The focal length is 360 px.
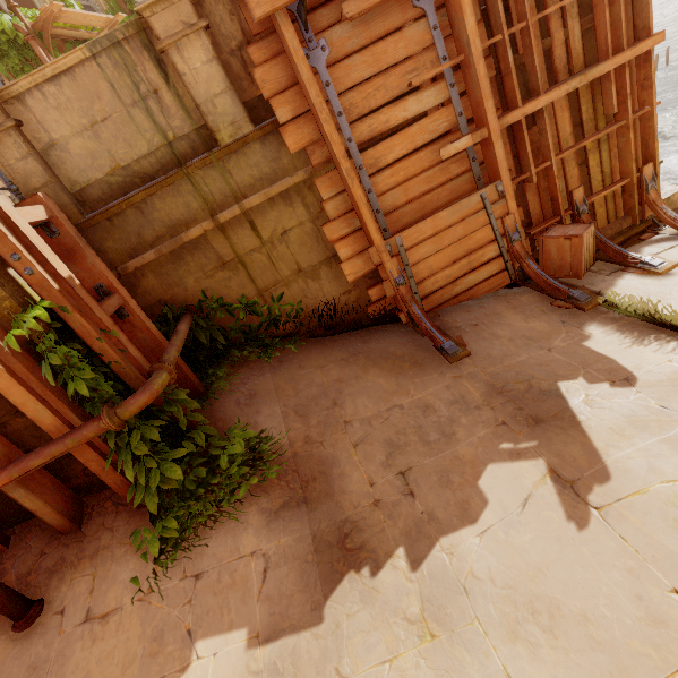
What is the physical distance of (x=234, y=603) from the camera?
9.46 ft

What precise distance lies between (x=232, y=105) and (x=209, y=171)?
2.67 ft

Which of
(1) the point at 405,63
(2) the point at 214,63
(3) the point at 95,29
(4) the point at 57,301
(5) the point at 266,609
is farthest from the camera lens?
(3) the point at 95,29

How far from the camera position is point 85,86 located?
408cm

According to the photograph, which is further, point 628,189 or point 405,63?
point 628,189

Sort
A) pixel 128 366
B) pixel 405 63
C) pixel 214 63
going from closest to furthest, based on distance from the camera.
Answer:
pixel 128 366, pixel 214 63, pixel 405 63

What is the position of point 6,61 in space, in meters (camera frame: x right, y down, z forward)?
(-7.85, -6.56, 8.52)

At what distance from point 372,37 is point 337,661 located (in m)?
6.02

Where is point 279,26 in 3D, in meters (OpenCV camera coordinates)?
(-0.65, -3.38, 3.84)

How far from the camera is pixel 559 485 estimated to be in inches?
112

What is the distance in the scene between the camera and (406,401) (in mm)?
4156

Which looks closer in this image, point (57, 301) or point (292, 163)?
point (57, 301)

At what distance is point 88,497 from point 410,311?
438 centimetres

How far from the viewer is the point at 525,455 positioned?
10.3 ft

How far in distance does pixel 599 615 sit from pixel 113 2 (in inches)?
727

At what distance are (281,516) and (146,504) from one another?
4.20 ft

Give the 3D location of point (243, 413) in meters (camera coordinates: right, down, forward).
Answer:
(-1.15, 0.90, 4.44)

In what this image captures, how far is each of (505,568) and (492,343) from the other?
8.53 feet

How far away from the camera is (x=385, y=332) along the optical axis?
552 centimetres

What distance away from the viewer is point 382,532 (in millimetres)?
3017

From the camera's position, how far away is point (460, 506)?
9.89 feet

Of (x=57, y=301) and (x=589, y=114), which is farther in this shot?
(x=589, y=114)

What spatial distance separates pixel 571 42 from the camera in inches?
189
